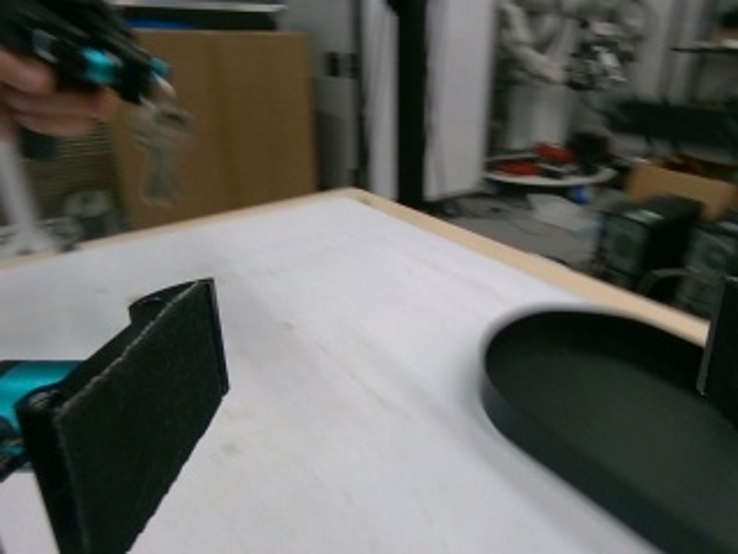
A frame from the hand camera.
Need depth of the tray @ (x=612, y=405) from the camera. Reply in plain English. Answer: From the lens, the tray @ (x=612, y=405) is about 0.33 m away.
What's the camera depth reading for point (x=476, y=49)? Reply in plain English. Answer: In camera coordinates, point (x=476, y=49) has a depth of 2.51 m.
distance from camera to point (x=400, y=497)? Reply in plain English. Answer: The distance from the camera to point (x=400, y=497) is 0.27 m.
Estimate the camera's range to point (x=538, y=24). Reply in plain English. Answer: The range from the camera to point (x=538, y=24) is 2.68 m.
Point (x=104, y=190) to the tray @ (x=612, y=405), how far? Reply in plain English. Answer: Point (x=104, y=190) and the tray @ (x=612, y=405) sit about 2.53 m from each other.
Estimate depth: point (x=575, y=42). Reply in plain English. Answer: The distance between the lens and point (x=575, y=42) is 2.76 m.
